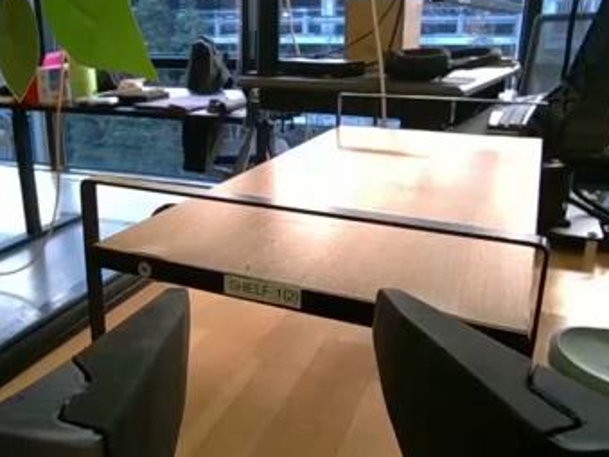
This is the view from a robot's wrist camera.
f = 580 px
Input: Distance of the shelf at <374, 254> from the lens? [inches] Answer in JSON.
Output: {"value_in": 11.4}
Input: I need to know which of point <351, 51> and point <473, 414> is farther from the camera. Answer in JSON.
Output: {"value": "point <351, 51>"}
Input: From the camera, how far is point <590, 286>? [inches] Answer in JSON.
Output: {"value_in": 24.9}
